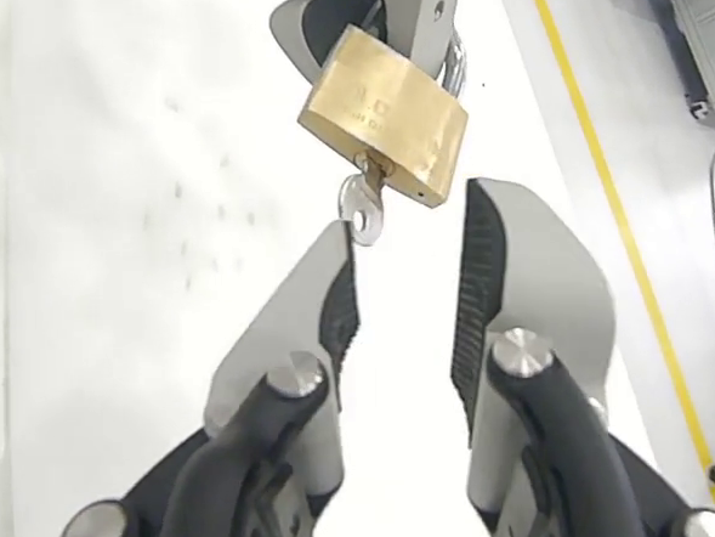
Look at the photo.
Prompt: Camera distance of the rectangular brass padlock?
Response: The camera is separated from the rectangular brass padlock by 144 millimeters.

Prompt: Check the length of the rectangular brass padlock.
Response: At its longest, the rectangular brass padlock measures roughly 41 millimeters.

